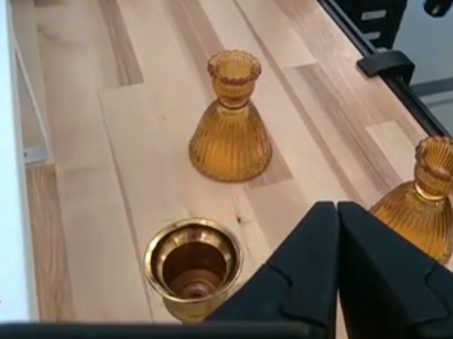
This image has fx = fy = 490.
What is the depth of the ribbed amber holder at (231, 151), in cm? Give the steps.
Actual size ≈ 11.3 cm
Edge pixels: (230, 50), (230, 181)
Size in pixels = 181 - 50 = 131 px
Depth = focal length × actual size / size in pixels = 490 × 11.3 / 131 = 42.3 cm
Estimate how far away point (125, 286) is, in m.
0.355
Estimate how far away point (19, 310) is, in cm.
18.8
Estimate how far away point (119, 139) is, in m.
0.456
